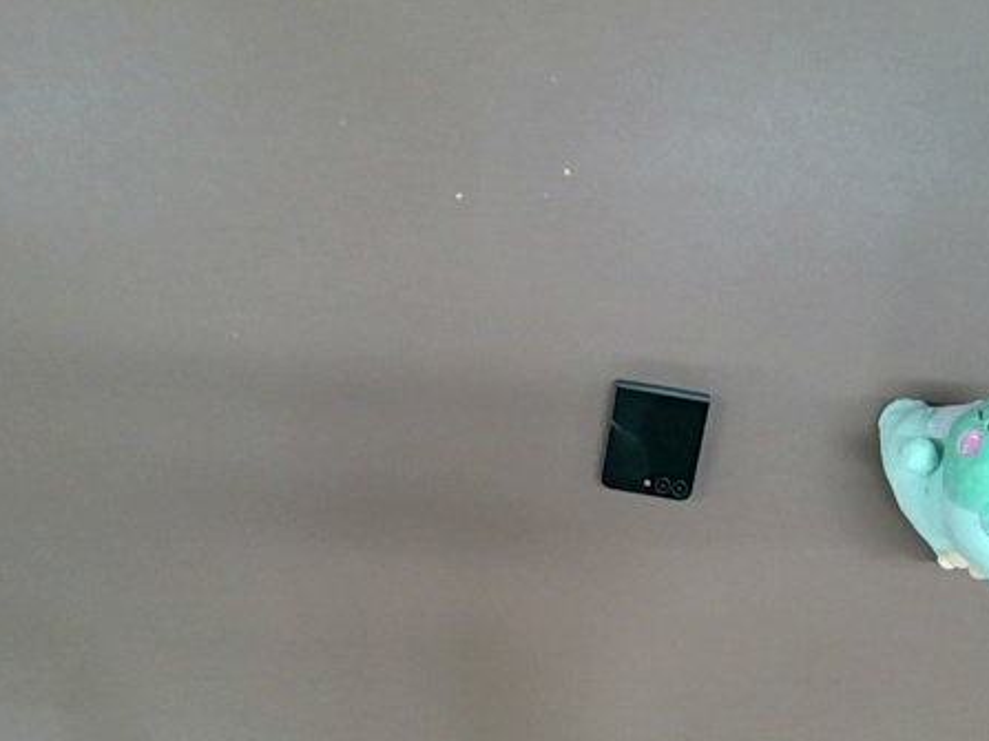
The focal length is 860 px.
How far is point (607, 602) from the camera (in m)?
0.693
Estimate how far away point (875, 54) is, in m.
0.580
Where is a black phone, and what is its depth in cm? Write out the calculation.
Location: (656, 423)
Endpoints: (645, 494), (663, 387)
Size in pixels = √((663 - 645)² + (494 - 387)²) = 109 px
Actual size ≈ 8.3 cm
Distance = focal length · actual size / size in pixels = 860 · 8.3 / 109 = 65.5 cm
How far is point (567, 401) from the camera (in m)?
0.655
